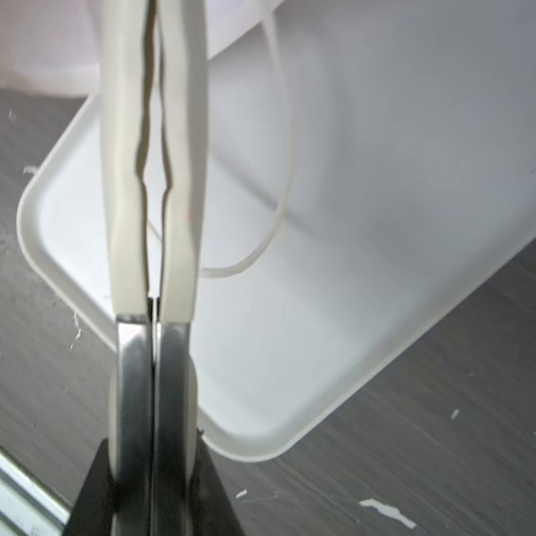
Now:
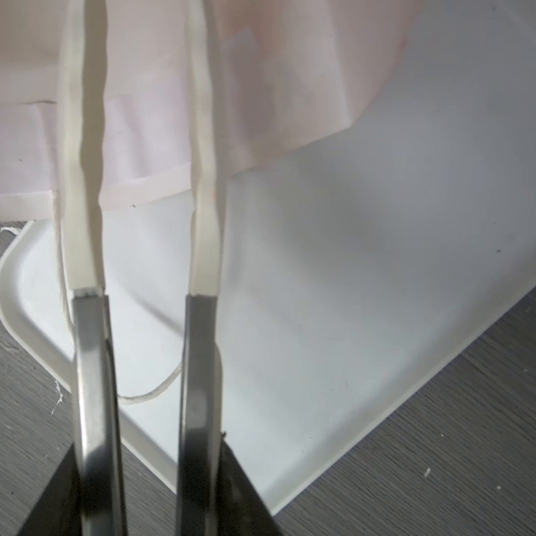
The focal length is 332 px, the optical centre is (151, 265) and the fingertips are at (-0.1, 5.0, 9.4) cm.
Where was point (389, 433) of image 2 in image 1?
[411, 371]
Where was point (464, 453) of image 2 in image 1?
[496, 394]
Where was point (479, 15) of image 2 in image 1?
out of view
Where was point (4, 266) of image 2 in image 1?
[25, 201]
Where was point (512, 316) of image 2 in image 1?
out of view
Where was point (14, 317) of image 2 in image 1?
[37, 254]
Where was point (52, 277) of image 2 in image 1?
[74, 213]
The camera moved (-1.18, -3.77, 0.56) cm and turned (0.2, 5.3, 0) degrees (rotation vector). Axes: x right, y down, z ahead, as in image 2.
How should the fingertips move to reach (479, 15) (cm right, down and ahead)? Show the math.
In image 1: out of view, so can't triangulate
Depth by eye ≈ 16.7 cm
Right of the camera ≈ 16.6 cm
Down from the camera ≈ -11.8 cm
Offset = (right, down, depth) - fingertips = (16.6, -11.8, 16.7) - (-0.1, 5.0, 9.4) = (16.7, -16.8, 7.3) cm
Is that point where the fingertips would close? no
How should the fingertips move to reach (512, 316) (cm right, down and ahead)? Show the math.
In image 1: out of view, so can't triangulate
Depth by eye ≈ 18.9 cm
Right of the camera ≈ 20.7 cm
Down from the camera ≈ 2.7 cm
Offset = (right, down, depth) - fingertips = (20.7, 2.7, 18.9) - (-0.1, 5.0, 9.4) = (20.8, -2.3, 9.5) cm
Is that point where the fingertips would close? no
